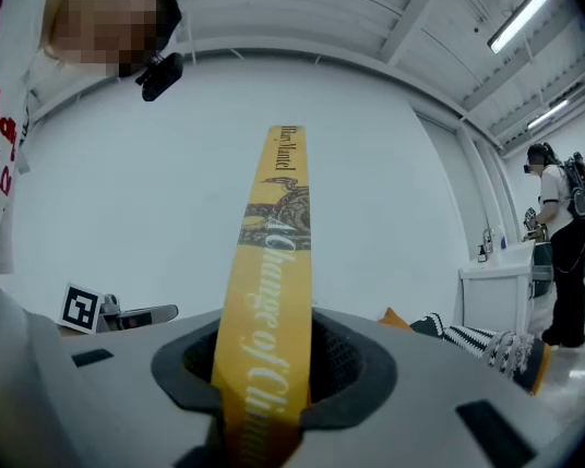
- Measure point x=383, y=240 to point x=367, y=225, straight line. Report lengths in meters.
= 0.129
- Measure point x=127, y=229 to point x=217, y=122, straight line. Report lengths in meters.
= 0.745
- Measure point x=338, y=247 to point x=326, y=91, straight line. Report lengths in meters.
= 1.182
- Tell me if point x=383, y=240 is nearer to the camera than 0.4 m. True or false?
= false
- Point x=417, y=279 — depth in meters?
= 0.866
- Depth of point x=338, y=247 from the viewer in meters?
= 0.780
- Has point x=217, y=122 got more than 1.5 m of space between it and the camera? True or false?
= false
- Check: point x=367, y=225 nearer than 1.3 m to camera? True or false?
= true
